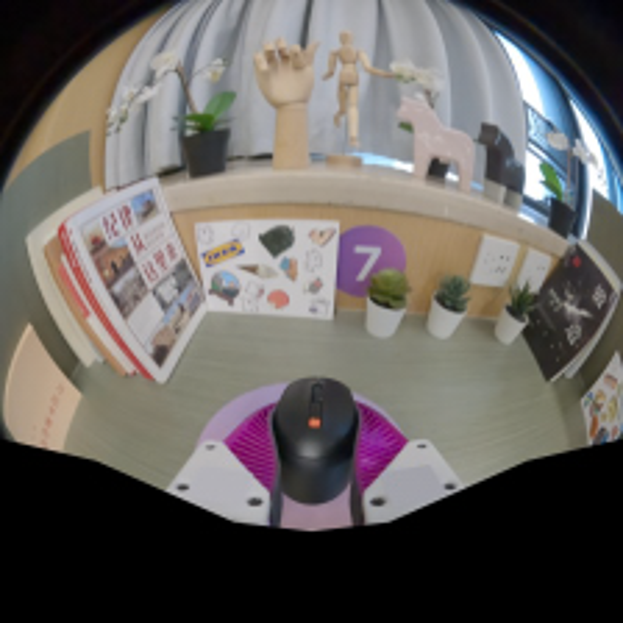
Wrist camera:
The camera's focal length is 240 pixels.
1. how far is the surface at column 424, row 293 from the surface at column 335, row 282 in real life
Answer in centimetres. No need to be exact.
I'd say 15 centimetres.
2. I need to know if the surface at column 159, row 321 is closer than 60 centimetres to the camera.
Yes
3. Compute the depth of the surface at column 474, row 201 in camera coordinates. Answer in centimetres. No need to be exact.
26 centimetres.
